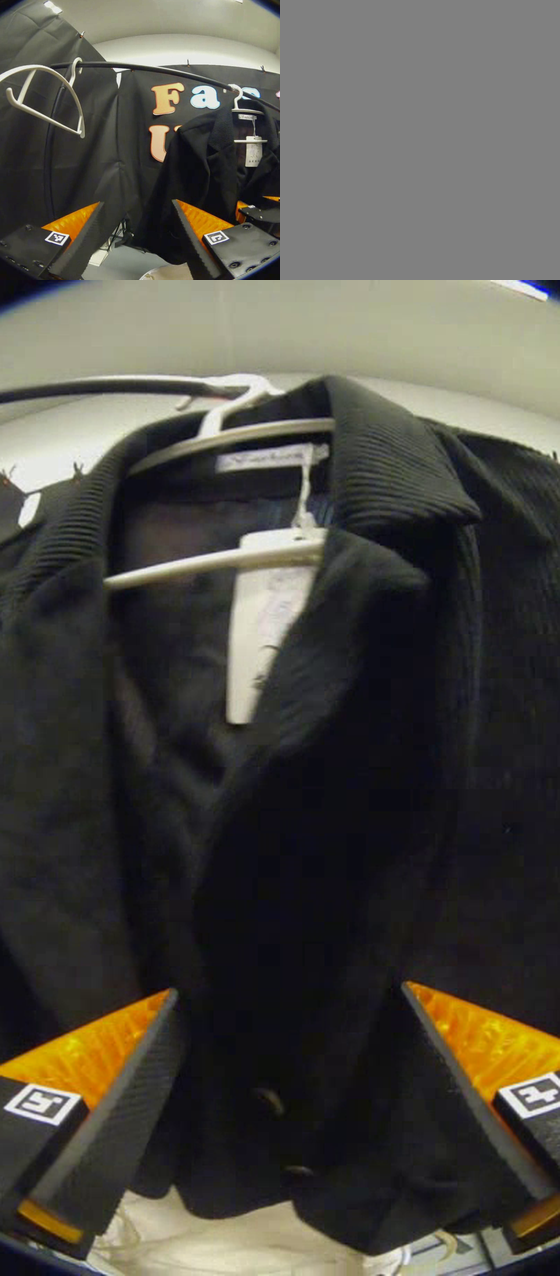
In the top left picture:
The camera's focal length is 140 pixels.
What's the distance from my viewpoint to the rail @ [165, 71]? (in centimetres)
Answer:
32.6 centimetres
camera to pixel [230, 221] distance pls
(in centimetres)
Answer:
25.2 centimetres
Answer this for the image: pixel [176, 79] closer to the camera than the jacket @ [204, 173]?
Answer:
No
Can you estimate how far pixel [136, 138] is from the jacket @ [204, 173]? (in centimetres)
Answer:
89.0 centimetres
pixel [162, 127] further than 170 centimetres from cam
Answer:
No
